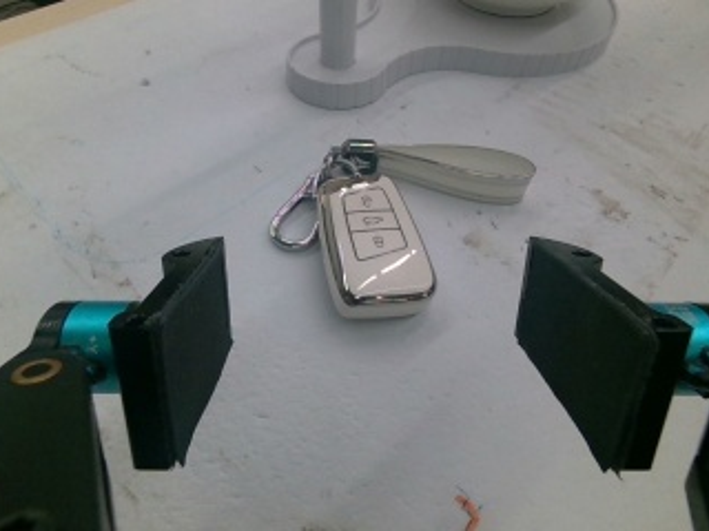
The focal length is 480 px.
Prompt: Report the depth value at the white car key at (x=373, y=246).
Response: I'd say 18.8cm.

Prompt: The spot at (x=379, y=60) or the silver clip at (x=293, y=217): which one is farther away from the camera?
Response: The spot at (x=379, y=60), it's more distant.

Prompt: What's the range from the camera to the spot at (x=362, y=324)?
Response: Close to 18.9cm.

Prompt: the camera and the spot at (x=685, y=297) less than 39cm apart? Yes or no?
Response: Yes.

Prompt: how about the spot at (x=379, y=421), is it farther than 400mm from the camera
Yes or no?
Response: No.

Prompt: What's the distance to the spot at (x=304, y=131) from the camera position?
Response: Depth: 25.7cm.

